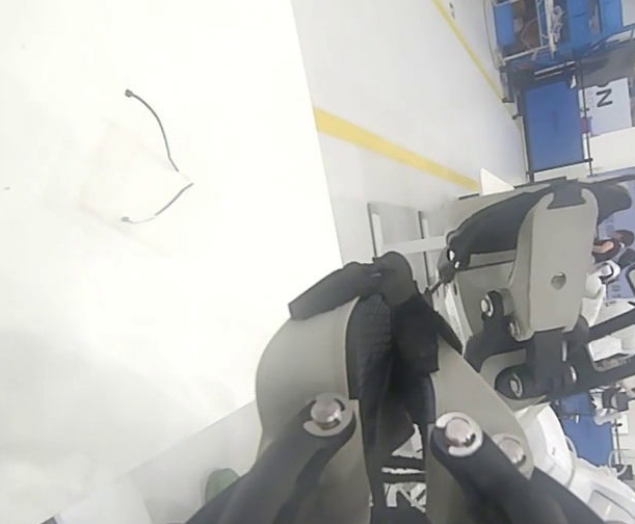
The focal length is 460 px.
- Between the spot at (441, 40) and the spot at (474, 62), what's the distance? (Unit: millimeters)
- approximately 959 mm
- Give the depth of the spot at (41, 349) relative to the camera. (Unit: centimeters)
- approximately 37.5 cm
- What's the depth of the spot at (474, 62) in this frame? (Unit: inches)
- approximately 181.1 in
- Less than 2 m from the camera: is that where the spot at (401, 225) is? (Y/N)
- N
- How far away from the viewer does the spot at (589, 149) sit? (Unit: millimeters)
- approximately 5323 mm
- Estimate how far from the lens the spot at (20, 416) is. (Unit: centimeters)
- approximately 35.4 cm
